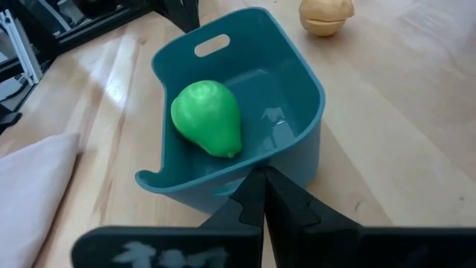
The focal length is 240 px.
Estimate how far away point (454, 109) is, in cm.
15.2
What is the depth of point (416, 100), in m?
0.164
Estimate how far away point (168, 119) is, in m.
0.181
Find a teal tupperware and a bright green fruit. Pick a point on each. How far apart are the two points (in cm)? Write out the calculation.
Teal tupperware: at (258, 65), depth ≈ 23.0 cm
Bright green fruit: at (205, 110), depth ≈ 16.5 cm
Offset across the image ≈ 6.4 cm
Depth offset = 23.0 - 16.5 = 6.5 cm
Straight-line distance = sqrt(offset across the image^2 + depth offset^2) = sqrt(6.4^2 + 6.5^2) = 9.1 cm
